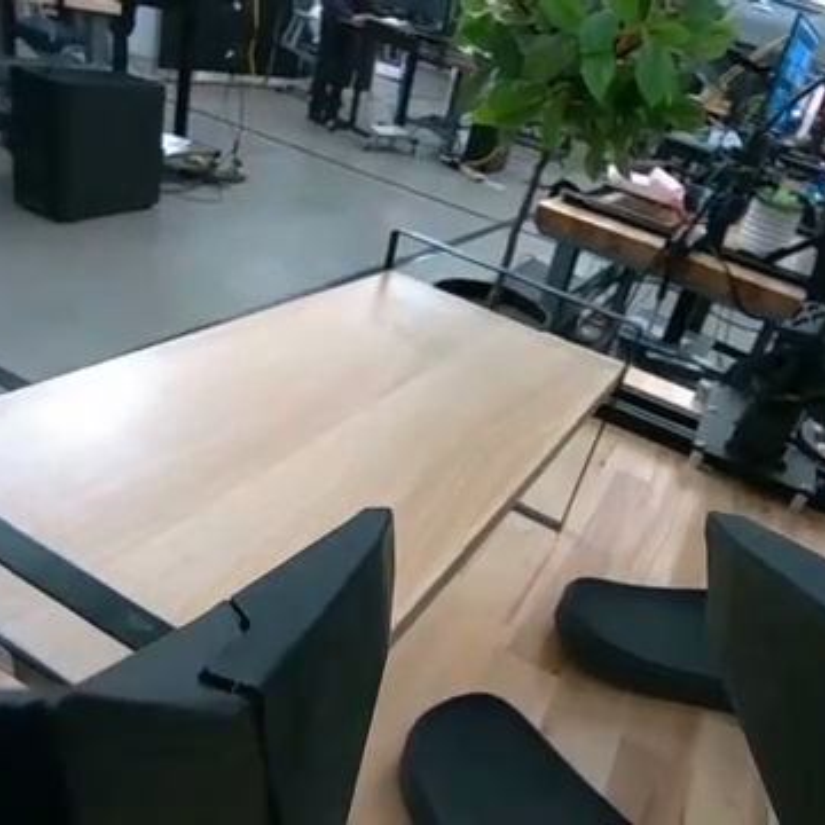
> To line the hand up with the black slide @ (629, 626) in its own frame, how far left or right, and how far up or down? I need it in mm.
77 mm right, 235 mm down
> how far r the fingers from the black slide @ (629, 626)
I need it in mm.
397 mm
